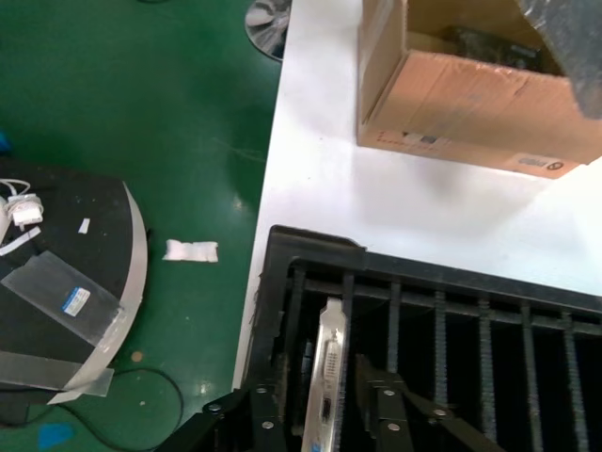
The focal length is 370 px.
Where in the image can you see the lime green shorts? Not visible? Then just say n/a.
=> n/a
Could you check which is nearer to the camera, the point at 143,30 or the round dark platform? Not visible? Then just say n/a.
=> the round dark platform
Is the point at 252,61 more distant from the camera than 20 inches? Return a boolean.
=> true
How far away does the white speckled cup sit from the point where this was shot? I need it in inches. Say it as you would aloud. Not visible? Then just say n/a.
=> n/a
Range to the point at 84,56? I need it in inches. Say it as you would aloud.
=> fifty inches
